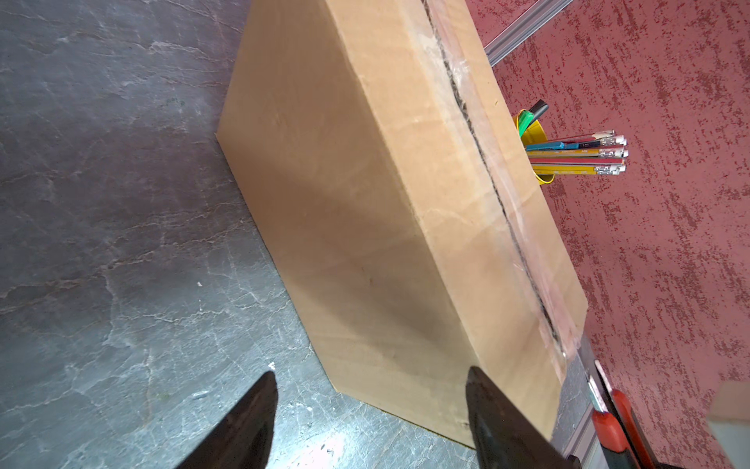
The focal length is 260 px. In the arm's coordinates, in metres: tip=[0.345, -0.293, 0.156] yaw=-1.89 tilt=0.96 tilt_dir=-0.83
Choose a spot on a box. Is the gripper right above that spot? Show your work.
Box: pixel (368, 135)
Where the gripper would land: (263, 356)
Error right in the image ≈ -0.015 m (measured parallel to the ground, though from here the point appears right of the landing spot)
Error up in the image ≈ 0.080 m
Image right, in the arm's axes = (cos(yaw), sin(yaw)) = (cos(-1.89), sin(-1.89)) = (-0.314, -0.949)
Image up, in the arm's axes = (-sin(yaw), cos(yaw)) = (0.949, -0.314)
Move = error right × image right + error up × image up = -0.015 × (-0.314, -0.949) + 0.080 × (0.949, -0.314) = (0.081, -0.011) m
New position = tip + move = (0.345, -0.293) + (0.081, -0.011) = (0.426, -0.304) m
Distance to move = √(0.081² + (-0.011)²) = 0.082 m
Lined up (within 0.02 m)? 0.082 ≥ 0.02, so no
